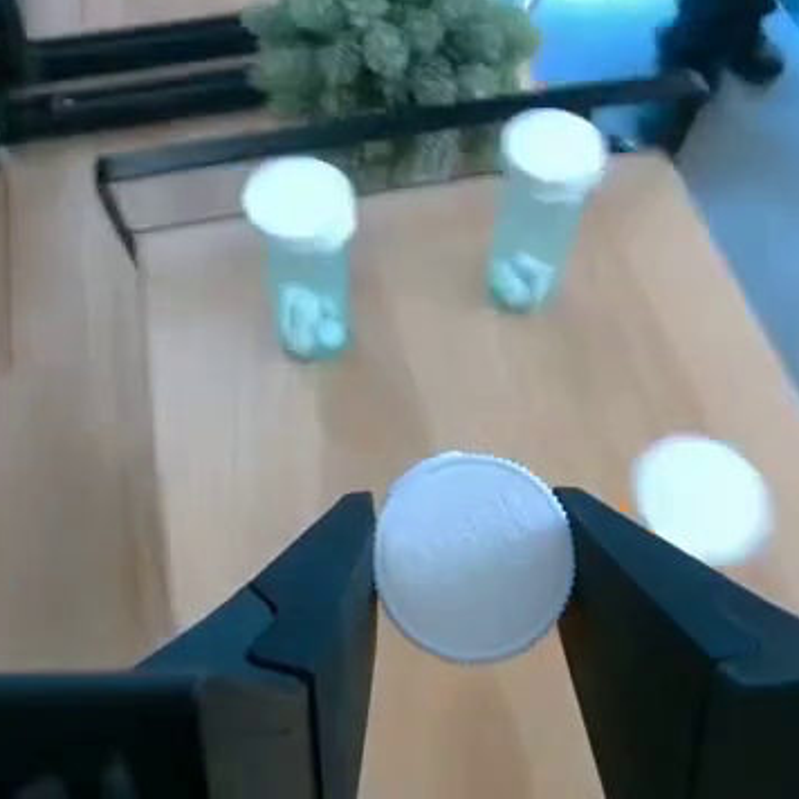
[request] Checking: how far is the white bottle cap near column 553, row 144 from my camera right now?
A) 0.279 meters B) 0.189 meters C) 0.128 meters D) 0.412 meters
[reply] B)
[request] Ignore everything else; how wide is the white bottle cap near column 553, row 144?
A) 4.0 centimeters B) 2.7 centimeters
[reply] B)
